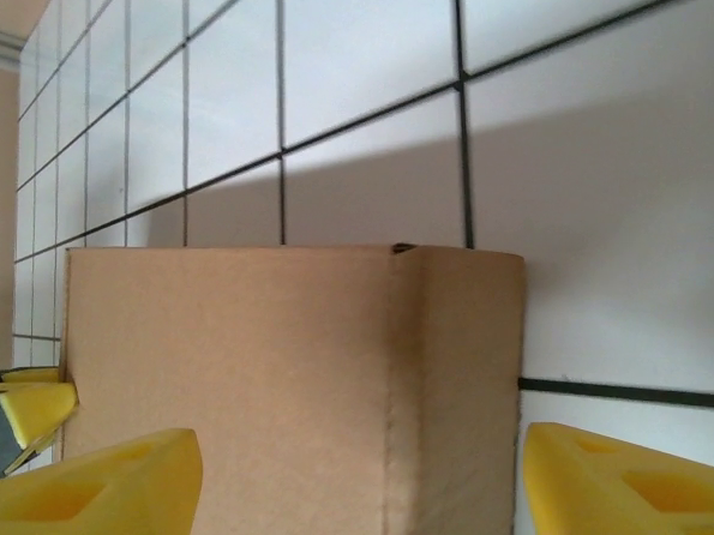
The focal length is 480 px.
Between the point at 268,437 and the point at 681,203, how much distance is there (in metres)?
0.128

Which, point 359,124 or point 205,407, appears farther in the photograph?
point 359,124

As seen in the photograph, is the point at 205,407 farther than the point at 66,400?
No

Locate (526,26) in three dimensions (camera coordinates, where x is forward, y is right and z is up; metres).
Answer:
(0.147, 0.052, 0.074)

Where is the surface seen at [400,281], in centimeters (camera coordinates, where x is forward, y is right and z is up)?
(10.7, 1.0, -0.3)

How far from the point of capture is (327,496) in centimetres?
12.2

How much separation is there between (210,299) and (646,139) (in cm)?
14.2

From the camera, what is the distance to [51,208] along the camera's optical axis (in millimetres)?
523

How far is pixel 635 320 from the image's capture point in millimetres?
122

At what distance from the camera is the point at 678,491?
6.9 centimetres

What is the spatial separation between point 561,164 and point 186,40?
0.873 ft

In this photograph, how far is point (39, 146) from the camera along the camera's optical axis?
571mm

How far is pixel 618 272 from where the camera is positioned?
0.412ft

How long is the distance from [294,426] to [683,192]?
11.7cm

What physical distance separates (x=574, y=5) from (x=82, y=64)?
482mm

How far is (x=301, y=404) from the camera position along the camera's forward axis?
0.130m

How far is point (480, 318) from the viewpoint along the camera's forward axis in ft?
0.407

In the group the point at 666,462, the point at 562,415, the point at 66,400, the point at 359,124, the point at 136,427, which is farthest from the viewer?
the point at 66,400

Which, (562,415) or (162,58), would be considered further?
(162,58)

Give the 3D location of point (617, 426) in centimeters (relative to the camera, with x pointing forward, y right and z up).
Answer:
(12.4, 6.9, -4.2)

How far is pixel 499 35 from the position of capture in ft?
0.502

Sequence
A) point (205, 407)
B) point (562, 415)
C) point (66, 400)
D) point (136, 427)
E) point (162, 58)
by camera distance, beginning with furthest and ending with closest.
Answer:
point (162, 58), point (66, 400), point (136, 427), point (205, 407), point (562, 415)

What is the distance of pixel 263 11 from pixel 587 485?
0.257 m
